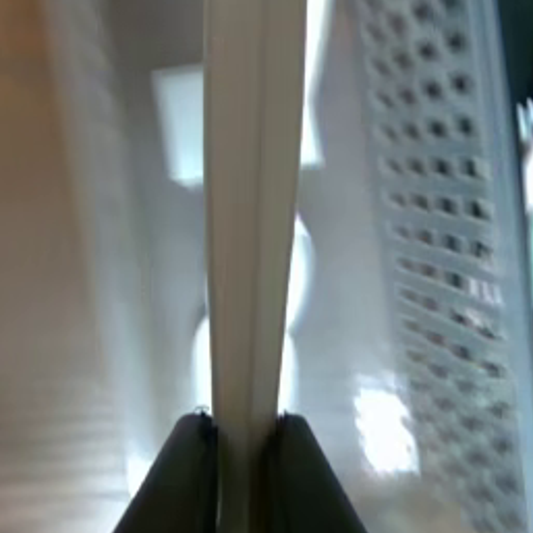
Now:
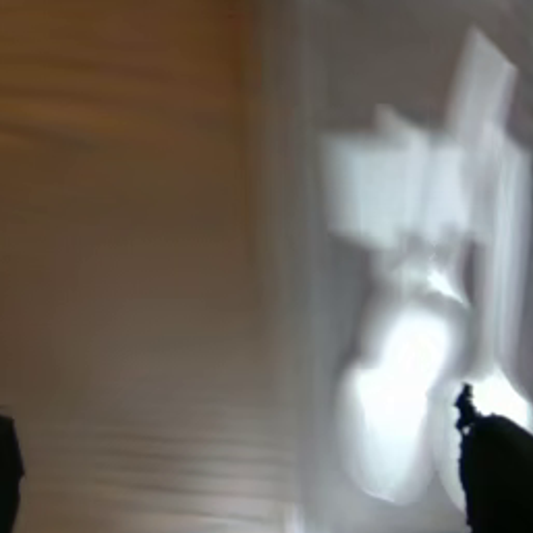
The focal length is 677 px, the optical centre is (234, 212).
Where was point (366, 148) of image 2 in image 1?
[181, 69]
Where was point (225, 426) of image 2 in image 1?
[57, 400]
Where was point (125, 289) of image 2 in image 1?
out of view
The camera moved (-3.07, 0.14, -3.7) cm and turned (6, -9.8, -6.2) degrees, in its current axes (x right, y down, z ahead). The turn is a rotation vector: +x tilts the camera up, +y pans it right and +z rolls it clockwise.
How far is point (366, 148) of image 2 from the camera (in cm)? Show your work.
In image 1: (181, 69)
Lens distortion: small
With the camera's turn undone = (181, 69) rotated by (-6, 9.8, 6.2) degrees = (309, 143)
Disparity in x = 309 - 366 = -57 px
Pixels from centre = 309 - 234 = 75 px
Depth = (focal length * move right - pixels from centre * move ahead) / disparity = (677 * (-3.07) - 75 * (-3.7)) / (-57) = (-2078.39 - (-277.5)) / (-57) = -1800.89 / (-57) = 31.6 cm
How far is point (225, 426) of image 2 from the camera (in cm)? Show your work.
In image 1: (57, 400)
Lens distortion: small
With the camera's turn undone = (57, 400) rotated by (-6, 9.8, 6.2) degrees = (150, 457)
Disparity in x = 150 - 225 = -75 px
Pixels from centre = 150 - 234 = -84 px
Depth = (focal length * move right - pixels from centre * move ahead) / disparity = (677 * (-3.07) - (-84) * (-3.7)) / (-75) = (-2078.39 - 310.8) / (-75) = -2389.19 / (-75) = 31.9 cm
